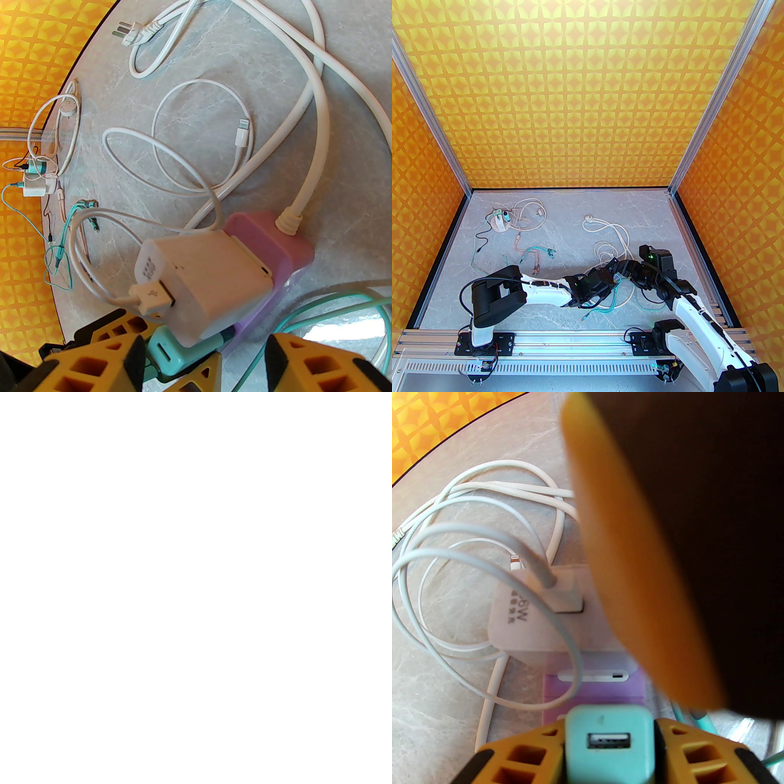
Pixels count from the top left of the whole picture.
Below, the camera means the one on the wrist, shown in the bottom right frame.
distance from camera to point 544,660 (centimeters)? 9 cm.
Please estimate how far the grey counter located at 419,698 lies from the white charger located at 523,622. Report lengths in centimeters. 15 cm.
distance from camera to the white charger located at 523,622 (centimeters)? 8 cm.
